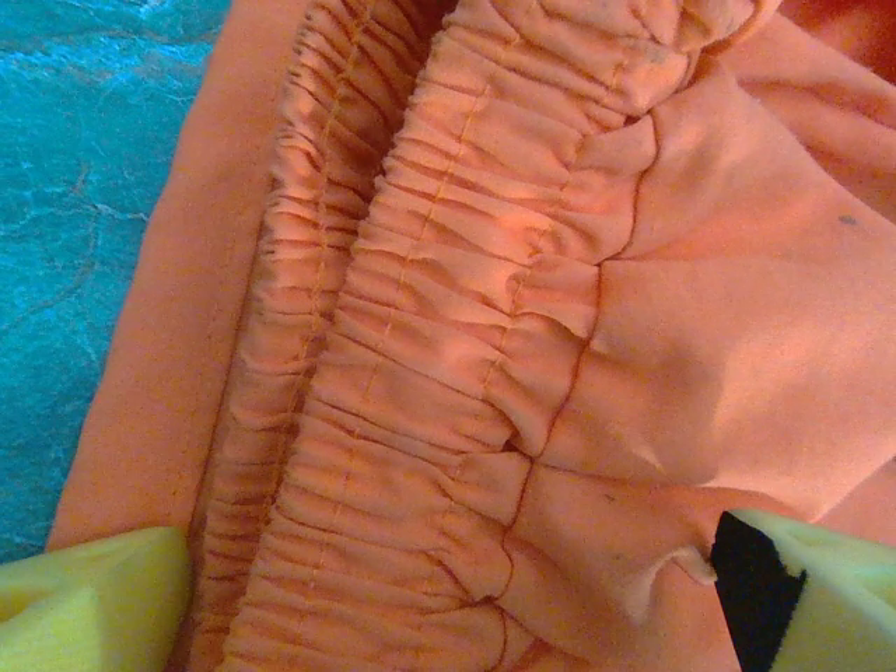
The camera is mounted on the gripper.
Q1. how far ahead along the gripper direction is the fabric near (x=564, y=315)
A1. Along the gripper's pointing direction, the fabric near (x=564, y=315) lies ahead of the fingertips by 1.4 centimeters.

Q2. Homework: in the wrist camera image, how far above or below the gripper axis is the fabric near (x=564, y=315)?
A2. From the hand camera's perspective, the fabric near (x=564, y=315) is offset from the gripper centerline by 3.6 centimeters up.

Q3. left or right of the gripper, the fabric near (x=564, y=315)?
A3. Relative to the gripper, the fabric near (x=564, y=315) is on the right.

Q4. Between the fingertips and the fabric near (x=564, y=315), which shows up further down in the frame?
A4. The fingertips are further down in the frame.

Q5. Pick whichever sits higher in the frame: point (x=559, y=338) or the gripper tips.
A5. In the frame, point (x=559, y=338) appears higher than the gripper tips.

